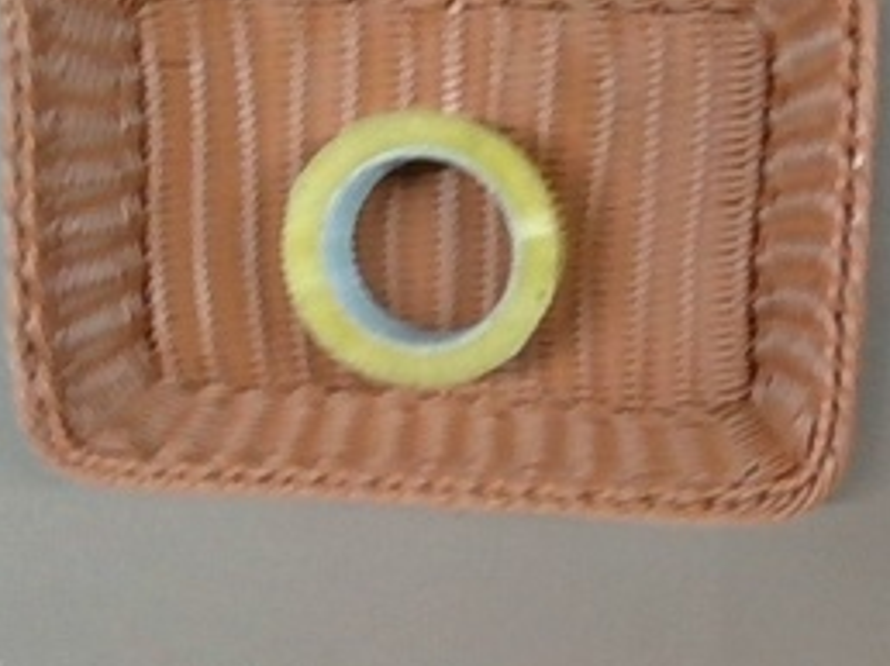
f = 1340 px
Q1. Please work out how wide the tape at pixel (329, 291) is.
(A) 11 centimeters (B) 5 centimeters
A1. (A)

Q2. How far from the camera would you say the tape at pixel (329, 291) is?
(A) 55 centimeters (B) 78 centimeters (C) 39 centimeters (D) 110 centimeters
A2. (A)

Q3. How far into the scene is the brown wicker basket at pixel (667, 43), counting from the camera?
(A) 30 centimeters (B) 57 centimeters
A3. (B)

